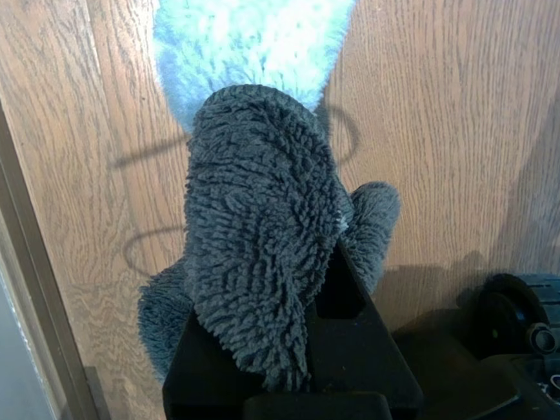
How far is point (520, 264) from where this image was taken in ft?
1.95

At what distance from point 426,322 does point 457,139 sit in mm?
266

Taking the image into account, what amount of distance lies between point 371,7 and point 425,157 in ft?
0.60

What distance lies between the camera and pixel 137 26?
43.7cm

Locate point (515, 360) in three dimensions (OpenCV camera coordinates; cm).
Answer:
(22.0, 14.2, 41.9)

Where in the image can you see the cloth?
[257, 199]

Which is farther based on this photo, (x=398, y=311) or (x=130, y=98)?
(x=398, y=311)

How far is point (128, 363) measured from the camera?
0.62 metres

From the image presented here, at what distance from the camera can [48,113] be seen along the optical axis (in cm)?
46.1

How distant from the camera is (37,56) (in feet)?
1.43

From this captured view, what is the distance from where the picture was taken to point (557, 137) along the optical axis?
1.724ft

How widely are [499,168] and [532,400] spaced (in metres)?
0.27

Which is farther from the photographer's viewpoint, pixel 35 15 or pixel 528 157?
pixel 528 157

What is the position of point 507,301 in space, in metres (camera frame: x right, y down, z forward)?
(0.266, 0.108, 0.526)

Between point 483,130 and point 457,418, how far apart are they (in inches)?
12.43

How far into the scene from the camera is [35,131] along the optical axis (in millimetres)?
467

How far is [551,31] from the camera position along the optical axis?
1.563 ft
